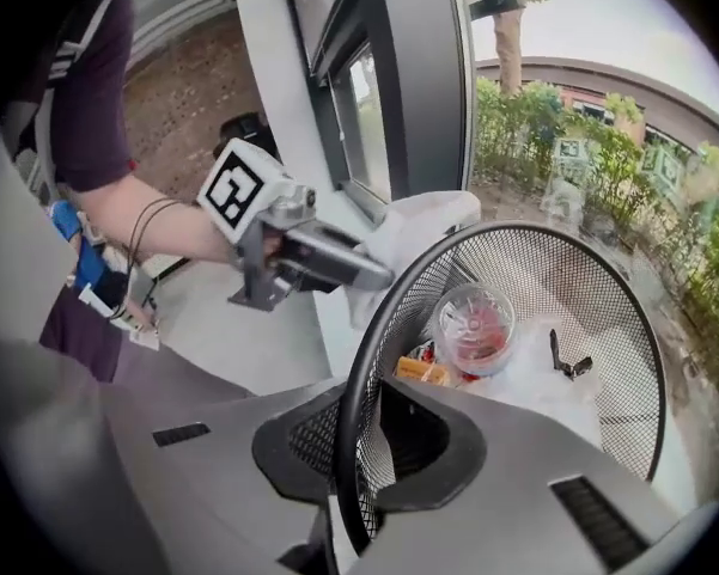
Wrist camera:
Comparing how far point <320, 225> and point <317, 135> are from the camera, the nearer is point <320, 225>.
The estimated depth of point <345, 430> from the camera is 7.8 cm.
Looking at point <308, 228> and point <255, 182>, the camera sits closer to point <255, 182>.
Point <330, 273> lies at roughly 15.7 cm from the camera.
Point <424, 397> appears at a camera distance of 7.2 cm.
